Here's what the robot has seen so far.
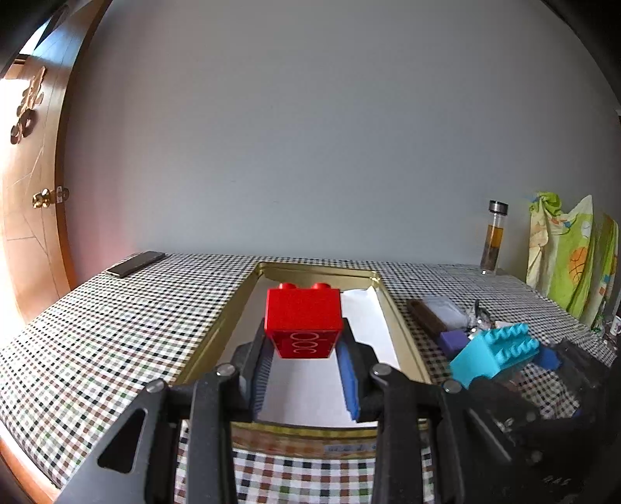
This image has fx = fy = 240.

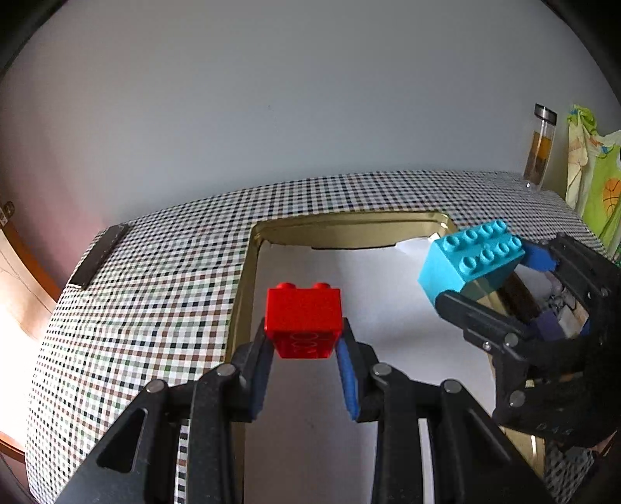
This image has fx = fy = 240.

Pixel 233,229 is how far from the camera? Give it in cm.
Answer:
~30 centimeters
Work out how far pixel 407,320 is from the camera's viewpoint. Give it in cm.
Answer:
~18 centimeters
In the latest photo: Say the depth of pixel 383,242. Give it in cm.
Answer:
~24 centimeters
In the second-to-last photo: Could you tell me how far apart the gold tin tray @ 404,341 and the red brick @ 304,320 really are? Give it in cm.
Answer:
~18 centimeters
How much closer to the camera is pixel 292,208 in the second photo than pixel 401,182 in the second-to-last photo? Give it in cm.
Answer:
21 centimeters
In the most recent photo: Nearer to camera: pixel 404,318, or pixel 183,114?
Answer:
pixel 404,318
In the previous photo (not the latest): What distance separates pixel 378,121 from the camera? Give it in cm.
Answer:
~48 centimeters
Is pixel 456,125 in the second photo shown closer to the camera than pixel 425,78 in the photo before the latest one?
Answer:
yes
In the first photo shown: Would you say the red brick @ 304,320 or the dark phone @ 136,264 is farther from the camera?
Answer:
the dark phone
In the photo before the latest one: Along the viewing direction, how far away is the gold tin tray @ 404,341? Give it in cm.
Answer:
~22 centimeters
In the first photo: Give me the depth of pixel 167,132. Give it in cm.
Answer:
~48 centimeters
